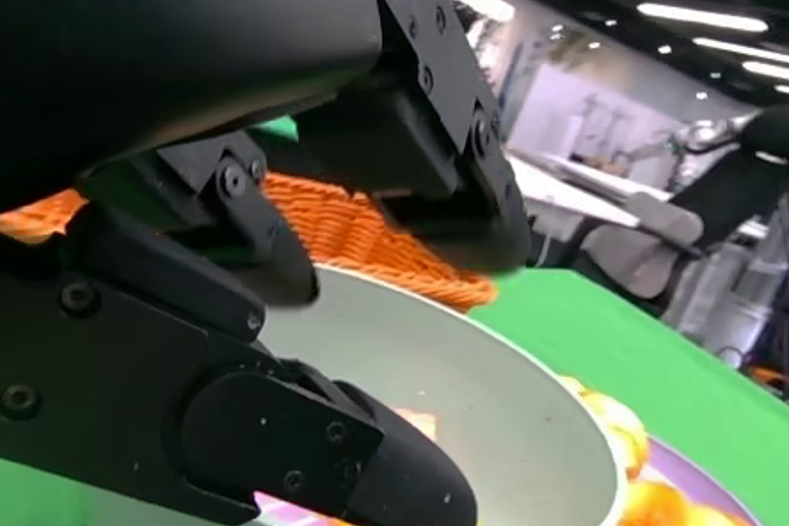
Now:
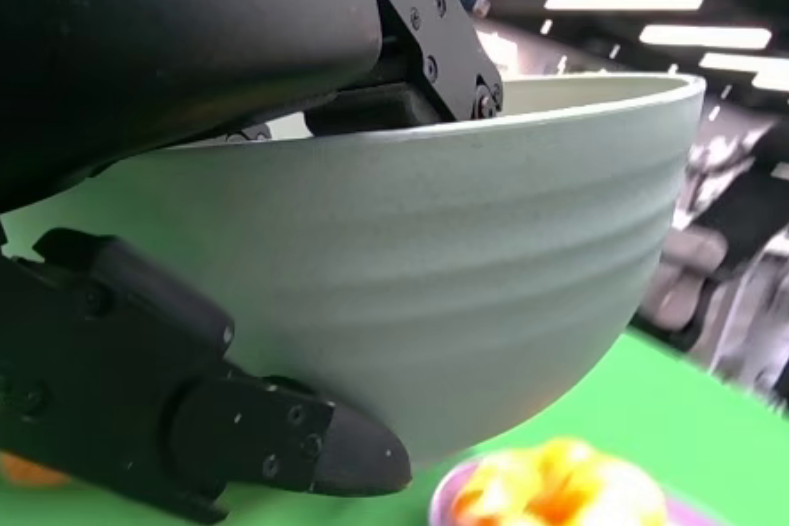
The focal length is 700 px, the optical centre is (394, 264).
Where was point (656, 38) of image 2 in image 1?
[654, 11]
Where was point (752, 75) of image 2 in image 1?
[744, 58]
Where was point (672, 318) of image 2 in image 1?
[643, 289]
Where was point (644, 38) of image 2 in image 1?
[641, 9]
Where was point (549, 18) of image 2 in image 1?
out of view
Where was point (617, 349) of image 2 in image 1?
[598, 303]
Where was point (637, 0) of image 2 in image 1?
out of view
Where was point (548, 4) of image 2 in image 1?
out of view
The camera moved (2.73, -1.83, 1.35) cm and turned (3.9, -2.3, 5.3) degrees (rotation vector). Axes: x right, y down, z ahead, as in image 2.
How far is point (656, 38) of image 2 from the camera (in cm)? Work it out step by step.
Same point in image 1: (654, 11)
Lens distortion: small
Without the rotation = (654, 11) rotated by (-3.9, 2.3, -5.3) degrees = (658, 36)
Parallax in x = 658 − 656 = 2 px, too small to triangulate
Depth by eye ≈ 591.9 cm
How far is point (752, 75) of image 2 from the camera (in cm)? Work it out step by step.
Same point in image 1: (744, 58)
Lens distortion: small
Without the rotation = (744, 58) rotated by (-3.9, 2.3, -5.3) degrees = (754, 73)
Parallax in x = 754 − 752 = 2 px, too small to triangulate
Depth by eye ≈ 582.9 cm
